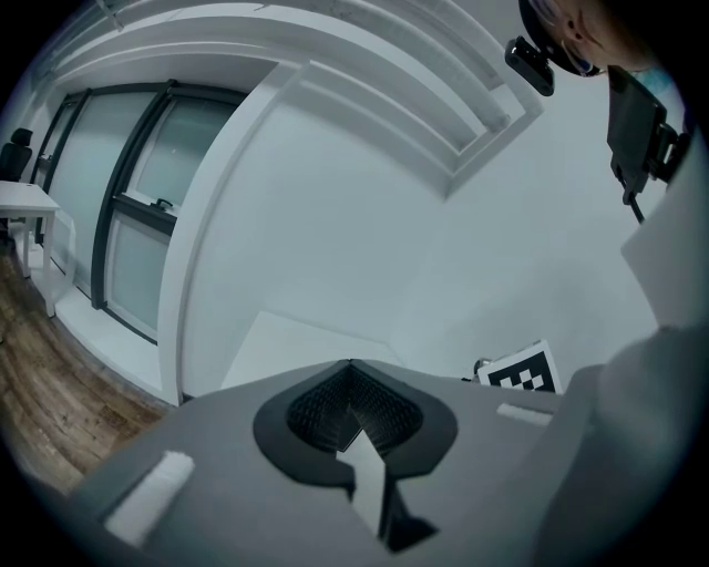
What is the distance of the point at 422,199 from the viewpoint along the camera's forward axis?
734 millimetres

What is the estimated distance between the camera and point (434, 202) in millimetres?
758

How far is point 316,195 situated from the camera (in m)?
0.594

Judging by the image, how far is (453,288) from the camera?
592 mm

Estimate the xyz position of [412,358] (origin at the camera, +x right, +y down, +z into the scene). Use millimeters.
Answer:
(246, 322, 640)

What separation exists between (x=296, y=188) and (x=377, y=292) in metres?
0.549

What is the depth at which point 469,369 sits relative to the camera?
423 mm

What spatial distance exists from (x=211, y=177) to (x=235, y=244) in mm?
264

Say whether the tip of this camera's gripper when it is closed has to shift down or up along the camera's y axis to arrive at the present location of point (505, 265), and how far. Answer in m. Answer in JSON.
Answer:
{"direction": "up", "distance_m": 0.105}

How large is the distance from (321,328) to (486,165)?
42.52 inches

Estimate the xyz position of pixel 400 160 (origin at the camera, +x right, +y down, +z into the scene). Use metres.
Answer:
(0.217, -0.565, 0.663)

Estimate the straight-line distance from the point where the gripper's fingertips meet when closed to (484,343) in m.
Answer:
0.512

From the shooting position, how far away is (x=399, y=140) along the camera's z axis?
0.641 m

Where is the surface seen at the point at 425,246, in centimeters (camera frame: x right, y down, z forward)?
(36.0, -17.4, 78.5)

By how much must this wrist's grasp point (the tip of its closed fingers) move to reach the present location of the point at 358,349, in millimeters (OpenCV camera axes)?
(11, 221, 533)

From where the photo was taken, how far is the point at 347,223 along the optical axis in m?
0.651

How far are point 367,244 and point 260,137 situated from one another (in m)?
0.618

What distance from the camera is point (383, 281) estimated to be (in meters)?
0.751

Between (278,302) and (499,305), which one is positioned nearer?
(499,305)

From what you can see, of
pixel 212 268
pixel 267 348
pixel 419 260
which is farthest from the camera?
pixel 419 260

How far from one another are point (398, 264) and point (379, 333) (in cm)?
35.3

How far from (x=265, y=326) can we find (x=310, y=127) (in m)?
0.782

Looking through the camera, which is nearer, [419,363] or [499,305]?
[499,305]

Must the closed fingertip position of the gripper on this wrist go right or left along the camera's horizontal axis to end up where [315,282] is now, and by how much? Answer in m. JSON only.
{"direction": "left", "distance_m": 0.162}

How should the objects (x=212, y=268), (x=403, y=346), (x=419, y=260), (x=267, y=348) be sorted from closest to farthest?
1. (x=267, y=348)
2. (x=212, y=268)
3. (x=403, y=346)
4. (x=419, y=260)

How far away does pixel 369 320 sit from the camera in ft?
2.522

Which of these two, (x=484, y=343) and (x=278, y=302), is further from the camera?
(x=278, y=302)
